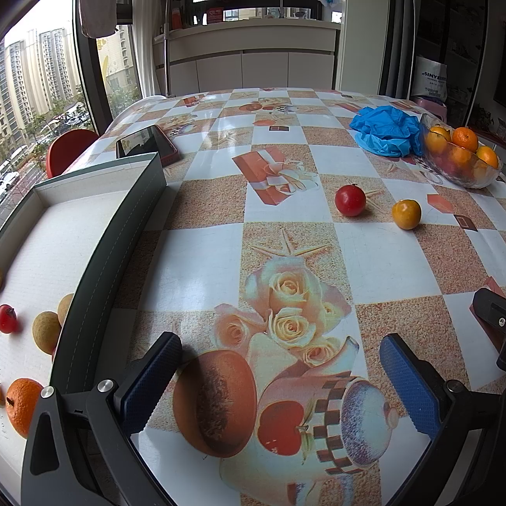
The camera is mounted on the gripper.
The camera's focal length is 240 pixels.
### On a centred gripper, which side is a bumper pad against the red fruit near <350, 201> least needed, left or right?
left

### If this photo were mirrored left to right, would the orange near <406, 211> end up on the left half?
yes

